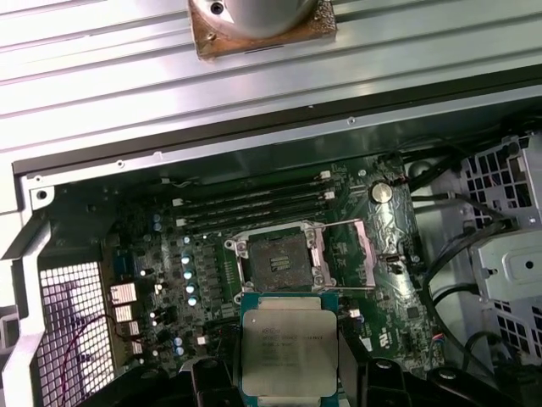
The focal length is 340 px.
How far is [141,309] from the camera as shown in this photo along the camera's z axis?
0.330 meters

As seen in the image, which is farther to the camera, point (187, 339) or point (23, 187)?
point (187, 339)

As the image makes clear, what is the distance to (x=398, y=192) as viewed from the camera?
1.118ft

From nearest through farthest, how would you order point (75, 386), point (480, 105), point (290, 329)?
point (290, 329)
point (480, 105)
point (75, 386)

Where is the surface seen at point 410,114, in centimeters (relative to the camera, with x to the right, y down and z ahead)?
(8.2, -5.4, 19.5)

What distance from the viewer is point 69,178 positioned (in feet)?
0.646

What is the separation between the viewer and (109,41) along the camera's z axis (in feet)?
1.216

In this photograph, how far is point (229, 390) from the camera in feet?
0.291

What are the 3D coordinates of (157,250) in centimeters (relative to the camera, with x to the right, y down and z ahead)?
(-11.3, 4.4, 34.1)

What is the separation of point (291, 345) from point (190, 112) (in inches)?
11.29

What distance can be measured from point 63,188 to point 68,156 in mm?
30

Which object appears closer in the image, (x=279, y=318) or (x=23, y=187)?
(x=279, y=318)

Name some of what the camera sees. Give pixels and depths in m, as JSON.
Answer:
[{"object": "motherboard", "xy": [170, 255], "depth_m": 0.340}]

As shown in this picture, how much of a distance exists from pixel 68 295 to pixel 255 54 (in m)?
0.298

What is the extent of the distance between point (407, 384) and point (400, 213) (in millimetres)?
262

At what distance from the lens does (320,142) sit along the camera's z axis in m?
0.254

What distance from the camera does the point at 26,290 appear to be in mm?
210

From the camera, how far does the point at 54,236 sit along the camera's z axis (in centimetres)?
22.3
